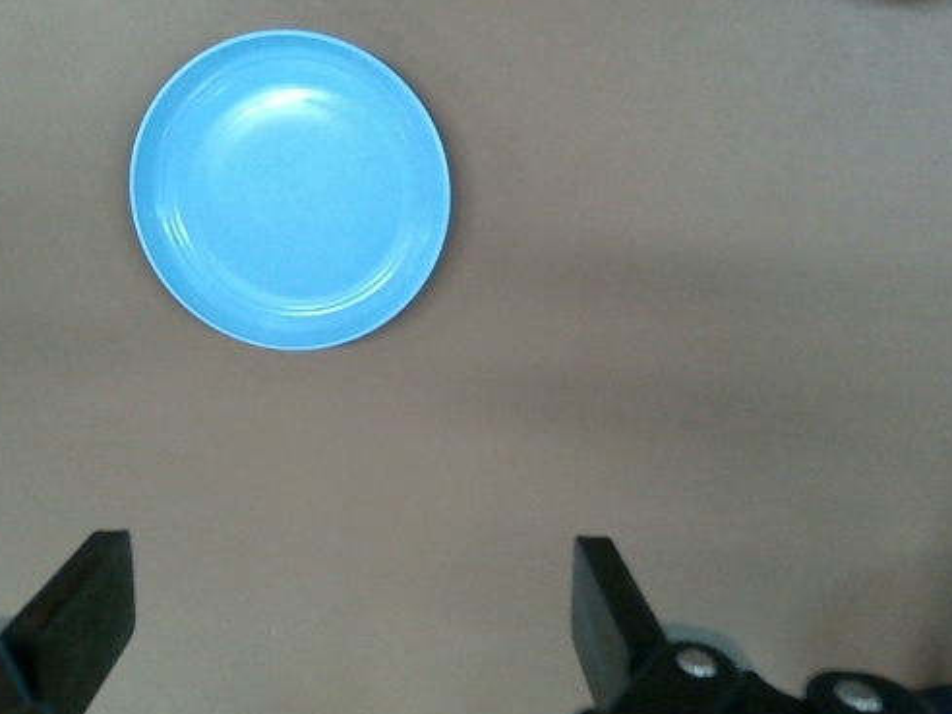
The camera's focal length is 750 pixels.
Operator: Where in the image do you see a blue plate, and how far from the camera (in cm)?
Robot: column 293, row 188, 48.2 cm
